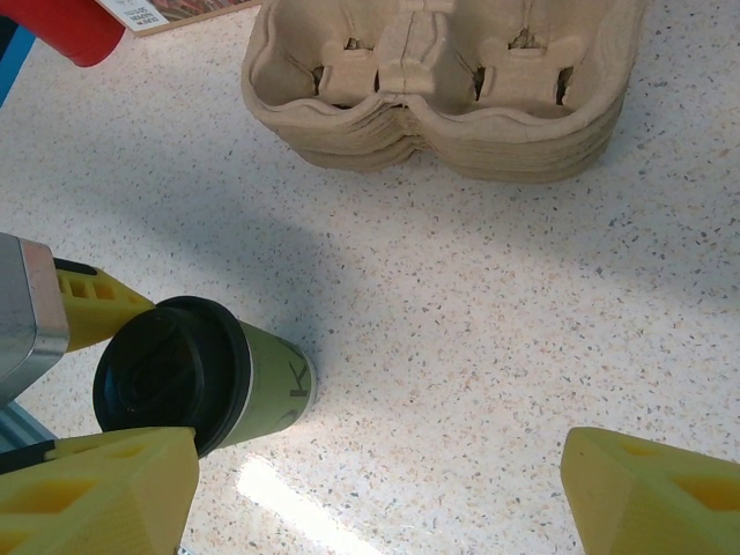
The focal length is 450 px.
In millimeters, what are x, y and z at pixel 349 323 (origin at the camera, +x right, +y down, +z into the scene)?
(-16, 29, 326)

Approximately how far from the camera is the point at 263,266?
14.35 inches

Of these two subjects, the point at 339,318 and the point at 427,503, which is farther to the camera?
the point at 339,318

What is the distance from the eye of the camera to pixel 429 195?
0.326m

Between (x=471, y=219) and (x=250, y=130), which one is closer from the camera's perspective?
(x=471, y=219)

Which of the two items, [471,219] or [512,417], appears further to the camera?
[471,219]

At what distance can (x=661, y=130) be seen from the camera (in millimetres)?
279

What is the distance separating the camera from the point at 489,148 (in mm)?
225

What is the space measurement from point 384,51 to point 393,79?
0.052 feet

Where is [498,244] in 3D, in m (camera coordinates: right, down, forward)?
(0.084, -0.025, 0.300)

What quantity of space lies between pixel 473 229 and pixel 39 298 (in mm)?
248

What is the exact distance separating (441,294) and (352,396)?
93mm

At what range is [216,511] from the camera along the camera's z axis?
12.94 inches

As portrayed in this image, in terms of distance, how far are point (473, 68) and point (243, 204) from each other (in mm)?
219

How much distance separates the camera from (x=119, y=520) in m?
0.067

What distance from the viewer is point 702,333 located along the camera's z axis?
9.75 inches

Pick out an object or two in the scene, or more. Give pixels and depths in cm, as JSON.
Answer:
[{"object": "cup", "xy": [266, 387], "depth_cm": 24.3}]

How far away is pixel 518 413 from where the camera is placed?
27.2 centimetres
